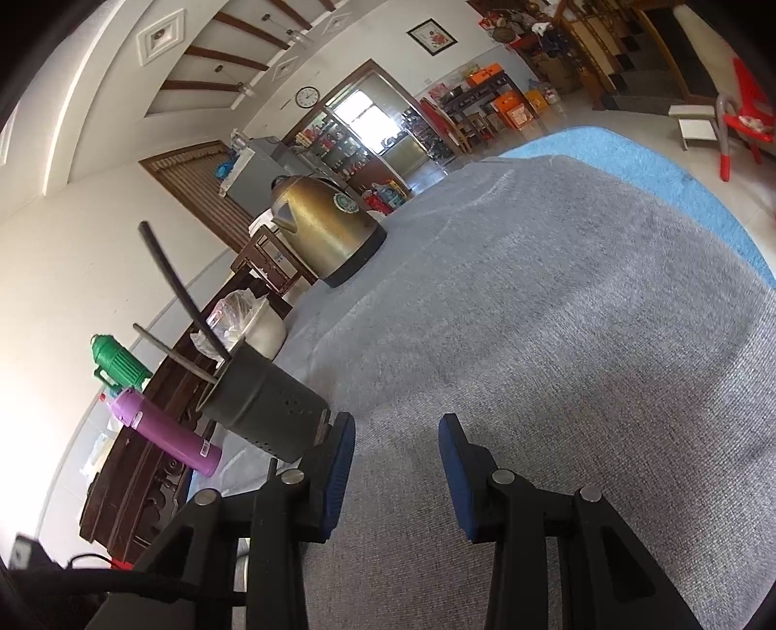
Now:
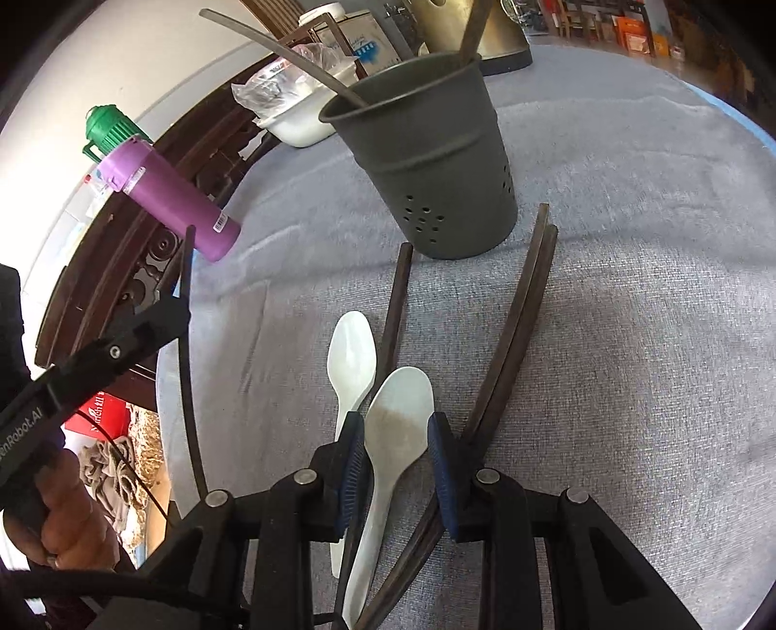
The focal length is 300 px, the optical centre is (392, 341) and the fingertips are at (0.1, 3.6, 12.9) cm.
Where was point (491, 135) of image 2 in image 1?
[269, 386]
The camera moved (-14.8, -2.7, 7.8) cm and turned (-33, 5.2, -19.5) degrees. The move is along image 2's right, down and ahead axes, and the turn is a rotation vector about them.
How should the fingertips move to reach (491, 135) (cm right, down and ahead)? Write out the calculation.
Match in image 1: (269, 386)
Lens distortion: too large to triangulate
Estimated depth ≈ 11.0 cm
Right of the camera ≈ 4.6 cm
Down from the camera ≈ -9.6 cm
From the fingertips = (right, down, depth) − fingertips = (4.6, -9.6, 11.0) − (0.1, 3.6, 12.9) = (4.5, -13.2, -1.9) cm
Between the fingers? no
